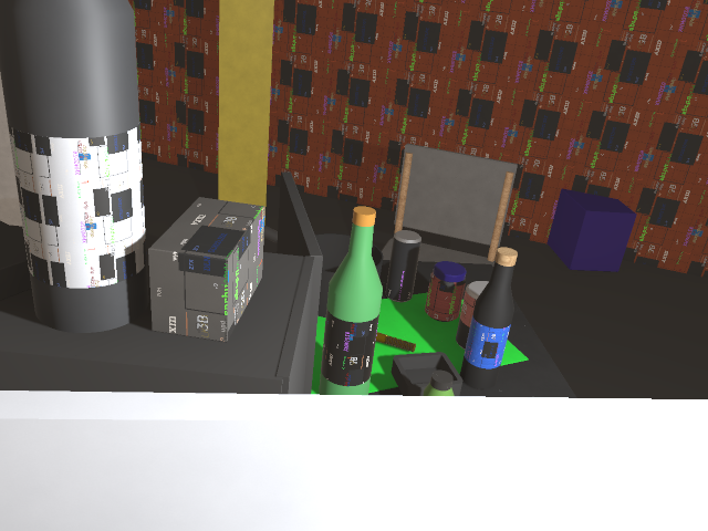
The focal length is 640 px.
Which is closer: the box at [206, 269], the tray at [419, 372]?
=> the box
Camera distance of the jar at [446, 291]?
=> 1.164 meters
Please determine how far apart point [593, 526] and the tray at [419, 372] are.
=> 0.680 meters
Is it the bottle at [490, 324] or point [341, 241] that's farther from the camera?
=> point [341, 241]
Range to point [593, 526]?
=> 0.366 meters
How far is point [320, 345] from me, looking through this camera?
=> 1.089 meters
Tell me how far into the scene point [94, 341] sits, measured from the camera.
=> 0.489 meters
